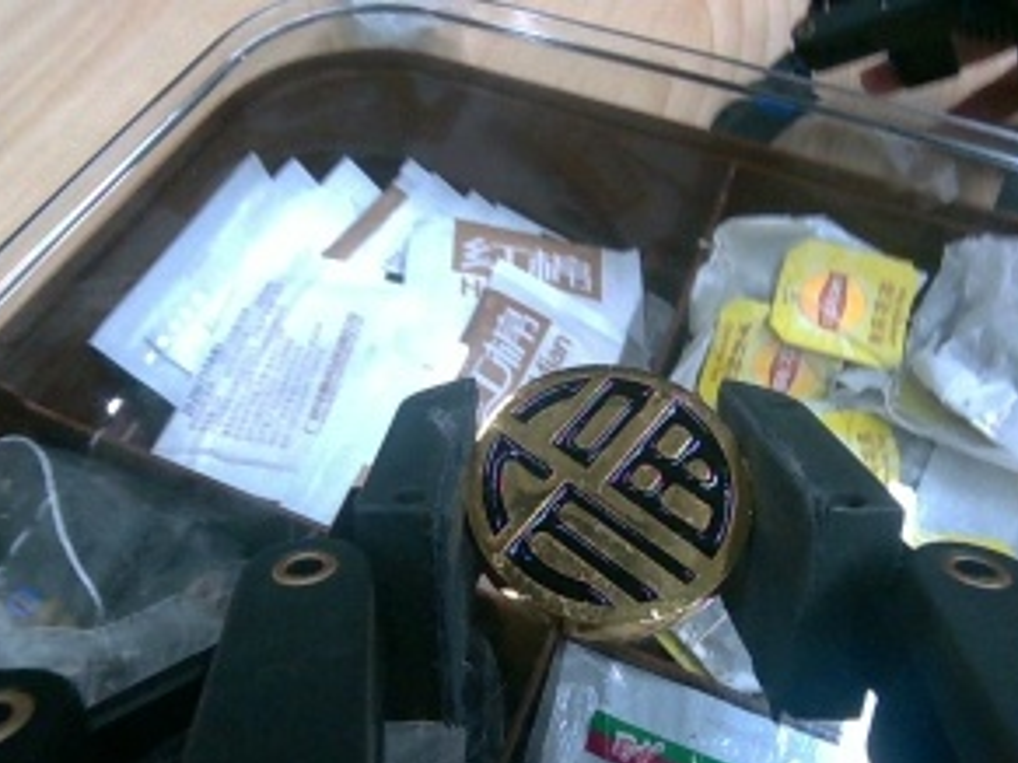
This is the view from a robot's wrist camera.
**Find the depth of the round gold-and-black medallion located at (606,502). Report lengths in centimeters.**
9.0 cm

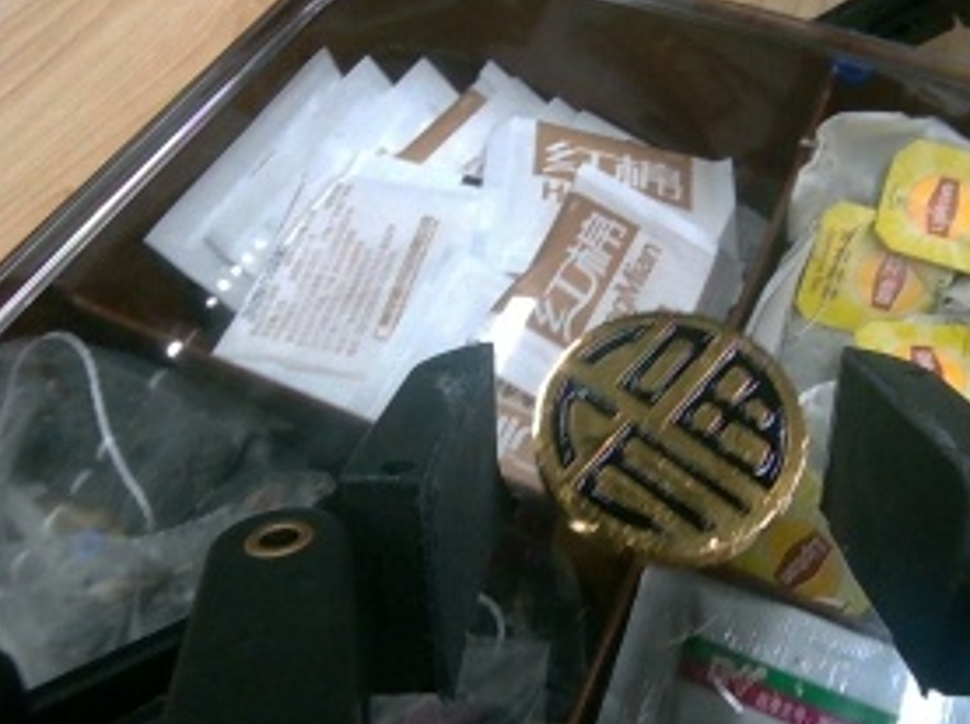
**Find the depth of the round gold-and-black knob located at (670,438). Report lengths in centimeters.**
8.9 cm

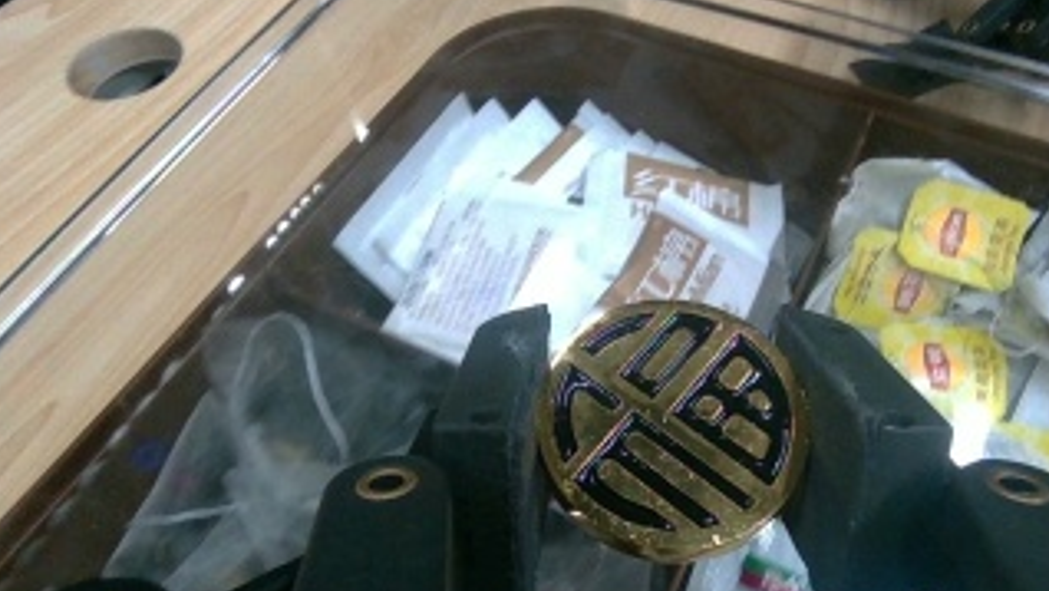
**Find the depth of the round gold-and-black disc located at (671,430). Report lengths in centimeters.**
9.1 cm

